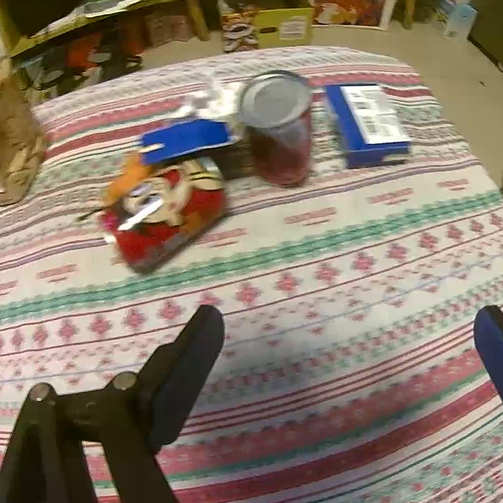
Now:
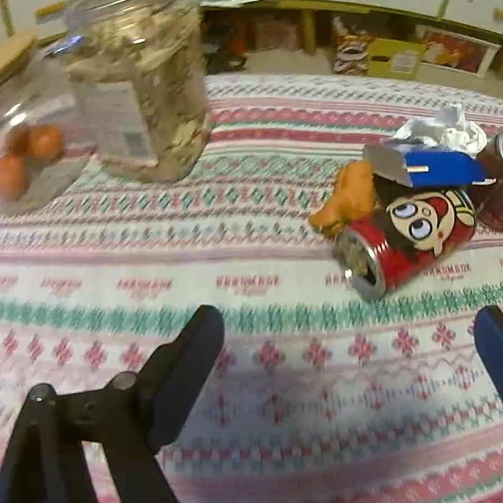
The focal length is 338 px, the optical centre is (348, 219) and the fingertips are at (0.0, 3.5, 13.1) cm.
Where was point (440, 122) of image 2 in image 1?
[206, 92]
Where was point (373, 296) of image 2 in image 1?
[144, 272]
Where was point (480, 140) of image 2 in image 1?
[226, 101]
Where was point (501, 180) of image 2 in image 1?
[245, 136]
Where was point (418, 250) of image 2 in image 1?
[150, 224]
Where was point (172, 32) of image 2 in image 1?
out of view
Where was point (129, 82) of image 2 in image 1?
out of view
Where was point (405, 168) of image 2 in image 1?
[140, 150]
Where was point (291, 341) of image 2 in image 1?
[82, 317]
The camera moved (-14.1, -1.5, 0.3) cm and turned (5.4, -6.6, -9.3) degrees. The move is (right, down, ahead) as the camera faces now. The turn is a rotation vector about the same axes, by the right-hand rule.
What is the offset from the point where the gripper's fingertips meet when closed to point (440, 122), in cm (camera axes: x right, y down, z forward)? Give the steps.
Same point in image 1: (206, 92)
Lens distortion: too large to triangulate
Estimated depth: about 25.5 cm
Right of the camera: about 7.4 cm
Down from the camera: about -7.7 cm
From the fingertips = (right, down, depth) - fingertips = (7.4, -7.7, 25.5) - (0.0, 3.5, 13.1) = (7.4, -11.2, 12.4) cm
If I closed now, would that point be between the fingertips? no
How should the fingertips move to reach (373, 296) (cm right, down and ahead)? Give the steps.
Same point in image 1: (144, 272)
Lens distortion: too large to triangulate
Estimated depth: about 20.5 cm
Right of the camera: about 1.6 cm
Down from the camera: about 4.8 cm
From the fingertips = (right, down, depth) - fingertips = (1.6, 4.8, 20.5) - (0.0, 3.5, 13.1) = (1.6, 1.3, 7.4) cm
If I closed now, would that point be between the fingertips? no
